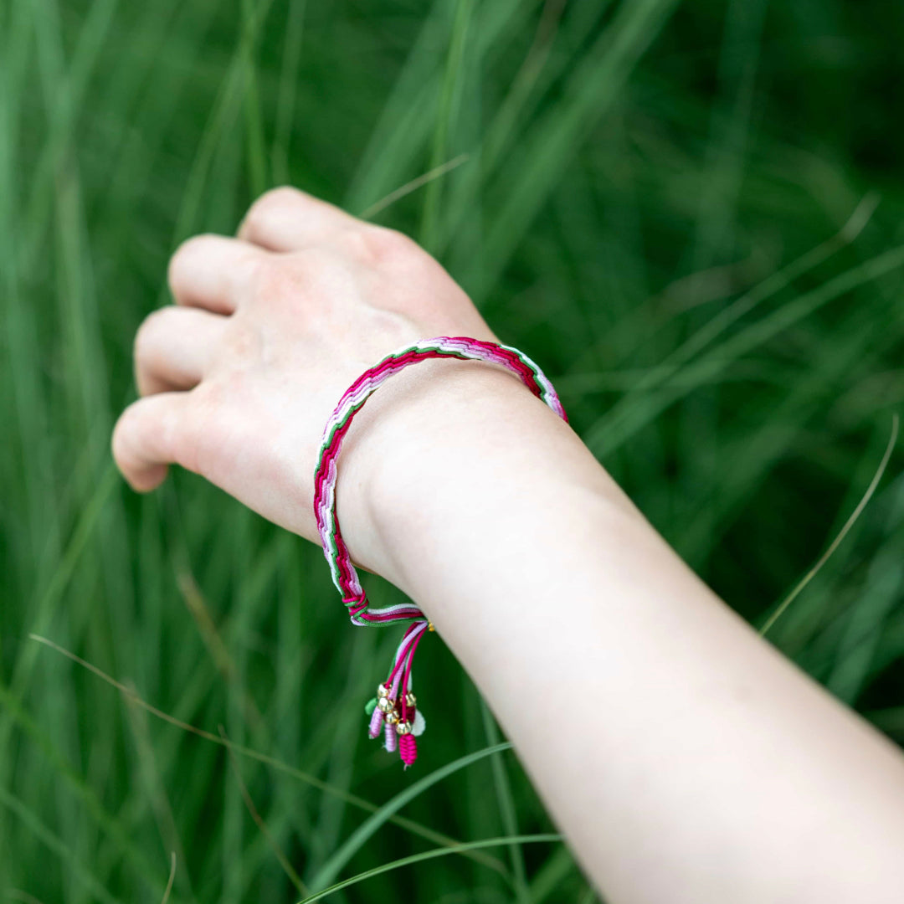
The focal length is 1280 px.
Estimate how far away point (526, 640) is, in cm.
23.3
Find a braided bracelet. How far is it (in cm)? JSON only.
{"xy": [342, 572], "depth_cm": 28.2}
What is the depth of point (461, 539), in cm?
24.8
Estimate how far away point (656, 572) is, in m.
0.236
